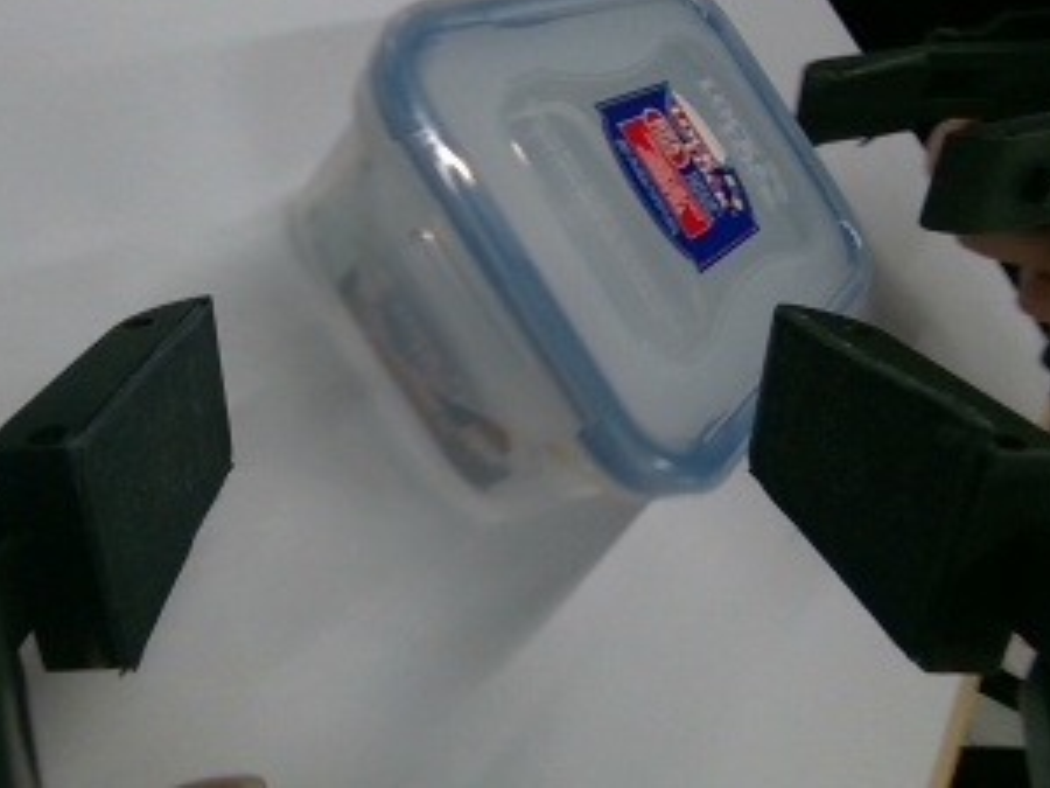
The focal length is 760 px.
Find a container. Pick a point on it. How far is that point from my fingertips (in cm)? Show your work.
Where the fingertips would meet: at (474, 335), depth ≈ 10.8 cm
Container: at (568, 215), depth ≈ 12.9 cm
Ahead = object depth − fingertip depth = 12.9 − 10.8 = 2.1 cm
Right of the fingertips ≈ 1.7 cm
Down from the fingertips ≈ -2.1 cm
Distance = √(ahead² + right² + down²) = √(2.1² + 1.7² + (-2.1)²) = 3.4 cm
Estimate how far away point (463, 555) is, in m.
0.151
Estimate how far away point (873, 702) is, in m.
0.209
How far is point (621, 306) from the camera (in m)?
0.128
